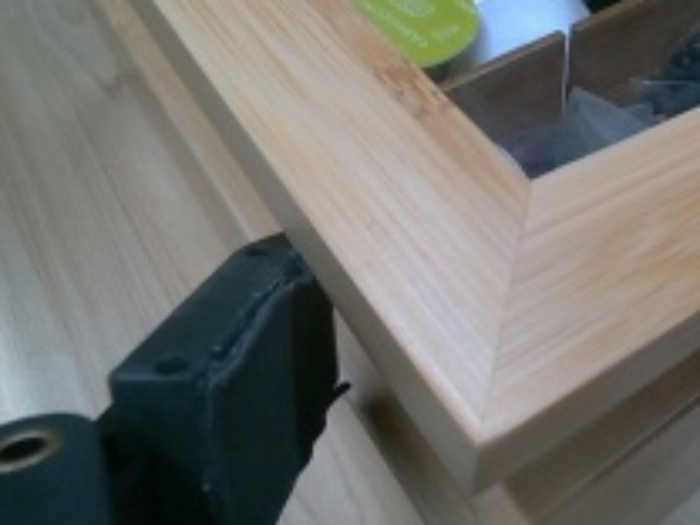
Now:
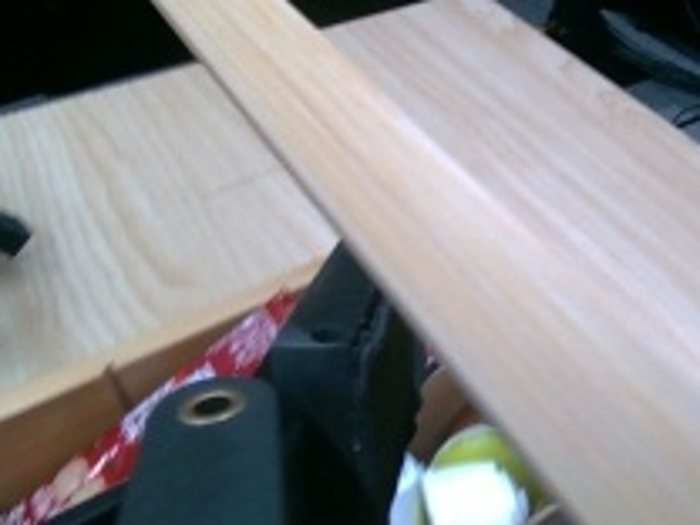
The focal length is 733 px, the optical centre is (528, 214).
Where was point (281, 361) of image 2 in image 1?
on the gripper
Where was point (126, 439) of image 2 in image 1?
out of view
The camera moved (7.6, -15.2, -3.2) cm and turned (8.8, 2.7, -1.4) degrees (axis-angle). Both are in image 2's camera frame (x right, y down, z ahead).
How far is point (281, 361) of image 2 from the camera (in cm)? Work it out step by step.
Same point in image 1: it moves with the camera, so can't triangulate
Depth by eye: about 7.0 cm
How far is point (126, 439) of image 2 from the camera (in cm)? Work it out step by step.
Same point in image 1: out of view, so can't triangulate
Depth by eye: about 27.4 cm
